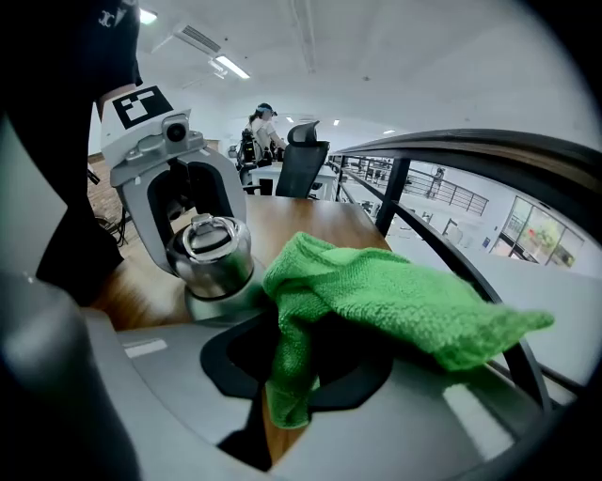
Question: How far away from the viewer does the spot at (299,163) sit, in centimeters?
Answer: I'd say 101.4 cm.

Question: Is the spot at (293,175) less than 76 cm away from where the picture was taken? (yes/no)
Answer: no

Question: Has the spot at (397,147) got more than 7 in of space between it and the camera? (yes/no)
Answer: yes

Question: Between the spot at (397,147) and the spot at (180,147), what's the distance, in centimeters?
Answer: Estimated: 54.7 cm.

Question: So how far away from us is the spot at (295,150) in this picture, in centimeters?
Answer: I'd estimate 105.2 cm.

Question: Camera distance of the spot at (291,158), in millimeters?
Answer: Somewhere near 1101 mm.

